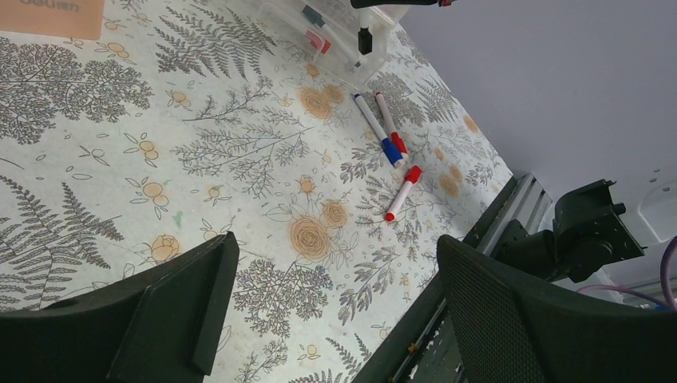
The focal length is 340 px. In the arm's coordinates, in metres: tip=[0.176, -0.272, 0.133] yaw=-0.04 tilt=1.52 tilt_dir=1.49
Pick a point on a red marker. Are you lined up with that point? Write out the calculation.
Red marker: at (412, 175)
Where the gripper would land if lowered vertically: (232, 311)
Offset right in the image ≈ 0.185 m
Offset up in the image ≈ 0.196 m
Image right, in the arm's axes = (cos(yaw), sin(yaw)) = (cos(-0.04), sin(-0.04)) = (0.999, -0.040)
Image up, in the arm's axes = (-sin(yaw), cos(yaw)) = (0.040, 0.999)
Move = offset right × image right + offset up × image up = 0.185 × (0.999, -0.040) + 0.196 × (0.040, 0.999) = (0.193, 0.188) m
New position = tip + move = (0.176, -0.272) + (0.193, 0.188) = (0.369, -0.084) m
Distance to move = √(0.193² + 0.188²) = 0.269 m
Lined up (within 0.02 m)? 0.269 ≥ 0.02, so no
